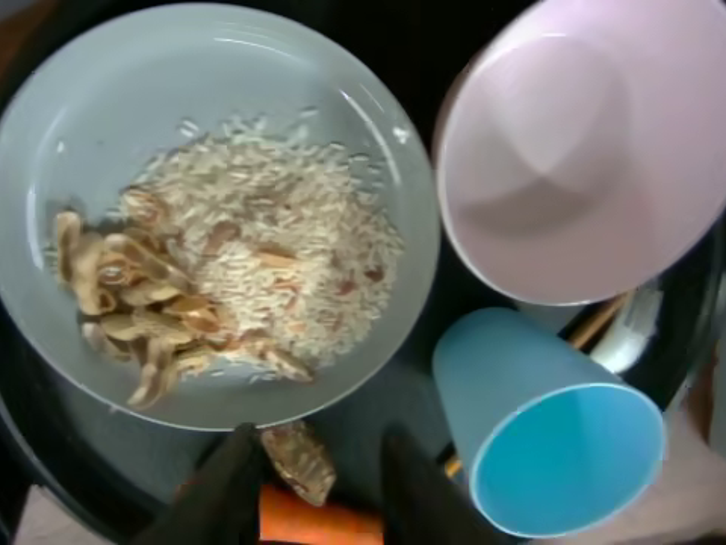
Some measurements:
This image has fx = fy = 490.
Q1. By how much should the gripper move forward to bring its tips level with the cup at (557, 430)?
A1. Still 10.5 cm.

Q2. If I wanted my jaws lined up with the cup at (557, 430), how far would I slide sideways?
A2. Something like 11.1 cm to the right.

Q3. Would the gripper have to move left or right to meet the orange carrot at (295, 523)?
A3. That's left.

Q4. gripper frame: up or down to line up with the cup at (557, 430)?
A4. To aim directly at the cup at (557, 430), the end effector must shift, in its own frame, down.

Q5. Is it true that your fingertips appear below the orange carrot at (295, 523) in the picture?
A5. No.

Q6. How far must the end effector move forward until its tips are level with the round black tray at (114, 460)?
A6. Estimated 12.5 cm.

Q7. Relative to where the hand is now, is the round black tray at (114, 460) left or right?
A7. left

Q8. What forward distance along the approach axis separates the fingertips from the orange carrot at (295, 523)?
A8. Roughly 11.2 cm ahead of the tips.

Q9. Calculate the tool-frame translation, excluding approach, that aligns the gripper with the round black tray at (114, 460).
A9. It's 11.5 cm to the left and 13.8 cm down.

